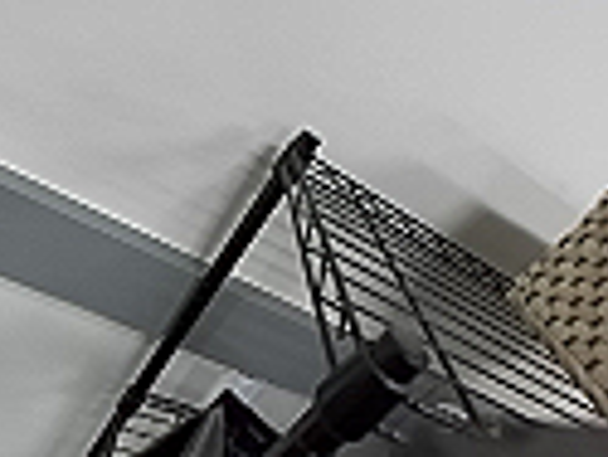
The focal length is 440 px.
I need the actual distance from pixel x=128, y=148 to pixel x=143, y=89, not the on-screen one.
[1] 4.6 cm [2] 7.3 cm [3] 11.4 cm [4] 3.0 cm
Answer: [2]
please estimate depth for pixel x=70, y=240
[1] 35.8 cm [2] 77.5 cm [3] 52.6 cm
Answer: [3]
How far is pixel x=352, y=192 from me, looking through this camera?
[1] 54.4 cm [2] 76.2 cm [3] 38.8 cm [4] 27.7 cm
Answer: [1]
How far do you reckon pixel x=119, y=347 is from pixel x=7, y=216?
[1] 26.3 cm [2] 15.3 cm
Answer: [1]
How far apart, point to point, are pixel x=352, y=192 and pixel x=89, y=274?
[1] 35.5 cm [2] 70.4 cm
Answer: [1]
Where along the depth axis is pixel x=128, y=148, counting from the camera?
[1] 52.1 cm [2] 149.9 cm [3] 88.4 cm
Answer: [1]
